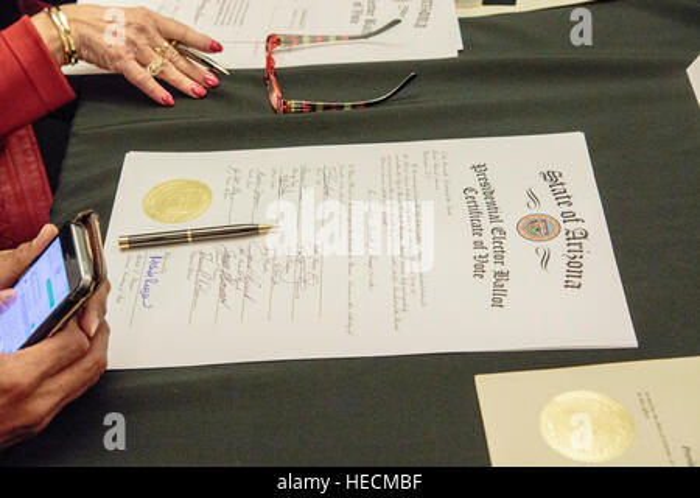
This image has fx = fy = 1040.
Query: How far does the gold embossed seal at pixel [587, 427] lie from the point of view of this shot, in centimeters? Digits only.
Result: 75.2
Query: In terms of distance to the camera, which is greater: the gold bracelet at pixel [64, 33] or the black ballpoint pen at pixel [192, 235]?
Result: gold bracelet
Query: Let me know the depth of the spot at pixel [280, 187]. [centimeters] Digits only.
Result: 90.7
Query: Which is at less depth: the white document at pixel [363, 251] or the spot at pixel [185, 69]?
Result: white document at pixel [363, 251]
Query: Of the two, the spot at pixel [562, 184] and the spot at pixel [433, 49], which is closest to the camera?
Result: spot at pixel [562, 184]
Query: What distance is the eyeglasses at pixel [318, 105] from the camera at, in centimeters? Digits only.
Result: 97.1
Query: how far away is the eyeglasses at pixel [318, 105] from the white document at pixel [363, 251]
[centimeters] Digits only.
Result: 18.4
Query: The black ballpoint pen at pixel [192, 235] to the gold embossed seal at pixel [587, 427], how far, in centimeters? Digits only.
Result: 35.5
